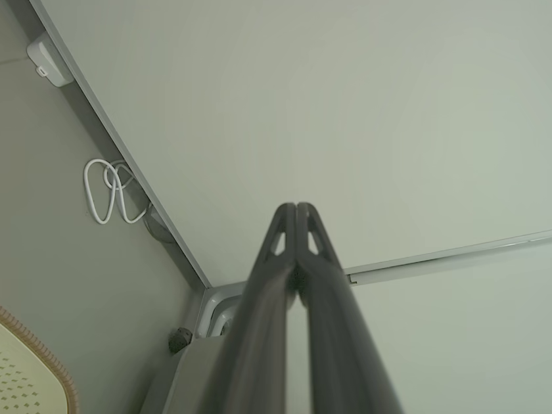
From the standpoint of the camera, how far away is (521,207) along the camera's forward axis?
75.2cm

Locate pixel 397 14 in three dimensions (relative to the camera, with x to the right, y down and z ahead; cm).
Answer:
(22.3, -35.6, 55.3)

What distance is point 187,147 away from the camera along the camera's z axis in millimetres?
750

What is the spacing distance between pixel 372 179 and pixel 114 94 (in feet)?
1.979

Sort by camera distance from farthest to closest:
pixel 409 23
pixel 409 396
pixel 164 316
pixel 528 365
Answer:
pixel 409 396
pixel 528 365
pixel 164 316
pixel 409 23

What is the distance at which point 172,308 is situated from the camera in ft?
3.080

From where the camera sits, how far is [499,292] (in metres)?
0.894

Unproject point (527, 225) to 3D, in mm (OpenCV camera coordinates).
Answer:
(660, 51, 782)

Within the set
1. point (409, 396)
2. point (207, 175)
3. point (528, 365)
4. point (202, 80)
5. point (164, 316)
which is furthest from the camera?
point (409, 396)

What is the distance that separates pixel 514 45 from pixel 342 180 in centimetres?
43.9

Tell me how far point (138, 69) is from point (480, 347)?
4.177 feet

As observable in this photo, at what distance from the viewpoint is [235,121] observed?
70.3 centimetres

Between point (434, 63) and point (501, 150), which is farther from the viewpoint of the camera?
point (501, 150)

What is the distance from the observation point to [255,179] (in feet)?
2.572

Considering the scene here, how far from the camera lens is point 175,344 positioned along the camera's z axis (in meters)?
0.895

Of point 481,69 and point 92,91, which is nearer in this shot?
point 481,69

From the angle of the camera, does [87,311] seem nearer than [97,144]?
Yes

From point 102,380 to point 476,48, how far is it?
985 mm

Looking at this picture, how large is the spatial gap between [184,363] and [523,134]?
89.4 cm

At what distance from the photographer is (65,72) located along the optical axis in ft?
2.253

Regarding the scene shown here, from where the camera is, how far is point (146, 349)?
81.1 cm

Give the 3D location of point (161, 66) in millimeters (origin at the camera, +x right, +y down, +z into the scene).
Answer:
(-231, -284, 650)

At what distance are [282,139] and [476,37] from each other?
1.423ft
